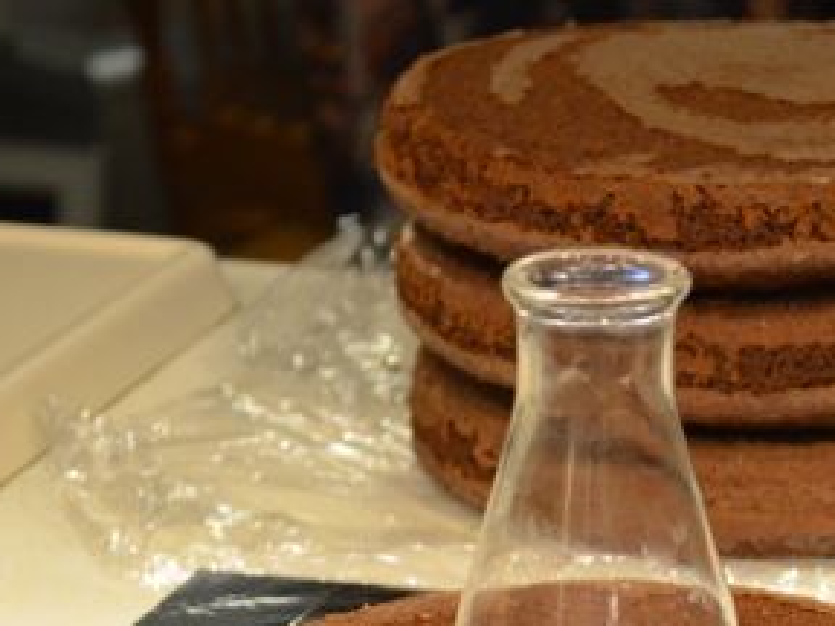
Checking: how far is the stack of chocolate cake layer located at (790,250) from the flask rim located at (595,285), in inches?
10.7in
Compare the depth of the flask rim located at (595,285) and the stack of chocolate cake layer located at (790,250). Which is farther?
the stack of chocolate cake layer
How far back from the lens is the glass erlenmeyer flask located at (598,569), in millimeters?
1073mm
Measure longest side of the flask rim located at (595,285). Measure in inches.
1.8in
